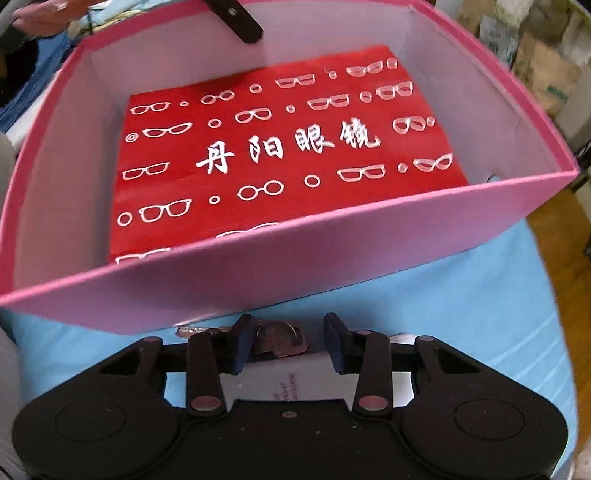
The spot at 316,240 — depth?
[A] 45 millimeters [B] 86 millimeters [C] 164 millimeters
B
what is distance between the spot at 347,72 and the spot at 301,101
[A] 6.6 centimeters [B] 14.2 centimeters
A
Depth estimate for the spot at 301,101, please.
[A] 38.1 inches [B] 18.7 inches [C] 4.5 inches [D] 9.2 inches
D
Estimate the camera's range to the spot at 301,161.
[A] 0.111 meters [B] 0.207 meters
B
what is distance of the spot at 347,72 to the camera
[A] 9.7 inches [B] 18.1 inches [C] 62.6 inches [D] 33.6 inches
A
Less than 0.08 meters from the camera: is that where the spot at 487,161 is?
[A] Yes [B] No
B
